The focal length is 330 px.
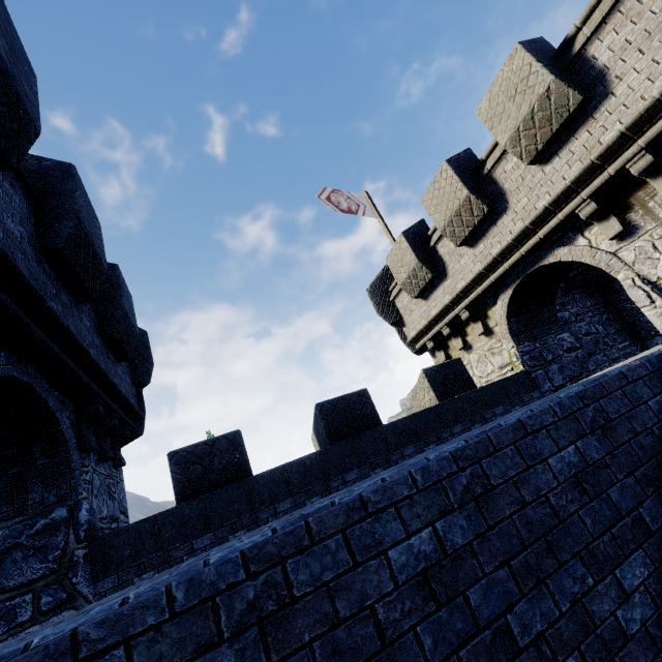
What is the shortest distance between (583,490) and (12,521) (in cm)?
713

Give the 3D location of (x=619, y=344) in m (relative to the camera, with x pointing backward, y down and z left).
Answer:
(-12.54, 0.53, -10.91)

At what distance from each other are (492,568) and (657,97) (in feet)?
23.6

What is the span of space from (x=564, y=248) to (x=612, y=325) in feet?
27.8

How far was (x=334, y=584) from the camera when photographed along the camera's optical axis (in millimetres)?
2285

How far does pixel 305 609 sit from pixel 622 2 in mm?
9175

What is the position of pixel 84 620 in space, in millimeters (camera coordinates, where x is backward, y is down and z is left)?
(-1919, 1676, 1430)

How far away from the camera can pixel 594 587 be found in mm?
2742

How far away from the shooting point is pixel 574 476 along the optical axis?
3201 millimetres

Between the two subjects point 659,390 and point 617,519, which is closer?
point 617,519

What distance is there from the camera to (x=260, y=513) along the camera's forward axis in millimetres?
5508

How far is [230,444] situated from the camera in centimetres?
647

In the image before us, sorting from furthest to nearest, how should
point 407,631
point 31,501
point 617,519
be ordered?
point 31,501 > point 617,519 > point 407,631

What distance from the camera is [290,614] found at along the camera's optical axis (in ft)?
7.04

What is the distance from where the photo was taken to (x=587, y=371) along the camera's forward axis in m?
9.08

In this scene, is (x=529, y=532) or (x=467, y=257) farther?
(x=467, y=257)

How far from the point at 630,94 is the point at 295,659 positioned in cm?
858

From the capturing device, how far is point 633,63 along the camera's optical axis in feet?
17.6

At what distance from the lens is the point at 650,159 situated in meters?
5.52

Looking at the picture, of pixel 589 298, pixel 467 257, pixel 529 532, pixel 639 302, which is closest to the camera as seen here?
pixel 529 532

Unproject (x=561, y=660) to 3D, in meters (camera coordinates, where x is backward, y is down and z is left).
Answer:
(-2.42, 2.41, -1.69)

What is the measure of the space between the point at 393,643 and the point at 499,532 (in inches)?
47.0

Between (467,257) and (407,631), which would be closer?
(407,631)
